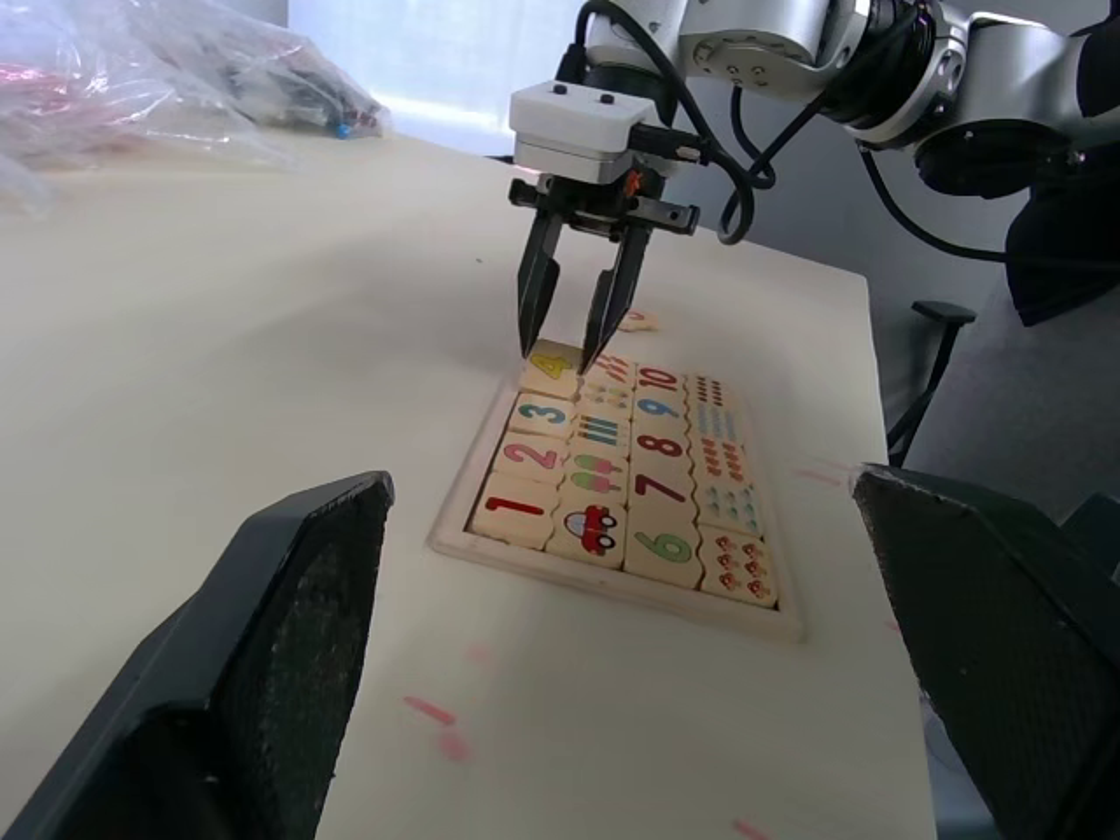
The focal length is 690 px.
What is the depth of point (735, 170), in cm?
30.0
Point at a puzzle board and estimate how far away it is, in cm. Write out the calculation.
Pixel: (613, 482)
Edge pixels: (477, 438), (774, 516)
Size in the image = √((774 - 477)² + (516 - 438)²) = 307 px
True size ≈ 12.9 cm
Distance from the camera = focal length · true size / size in the image = 690 · 12.9 / 307 = 29.0 cm
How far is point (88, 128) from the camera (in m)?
0.48
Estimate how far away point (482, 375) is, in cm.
33.6
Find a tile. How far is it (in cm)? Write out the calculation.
Pixel: (515, 508)
Edge pixels: (479, 500), (552, 520)
Size in the image = √((552 - 479)² + (520 - 500)²) = 76 px
True size ≈ 2.7 cm
Distance from the camera = focal length · true size / size in the image = 690 · 2.7 / 76 = 24.5 cm
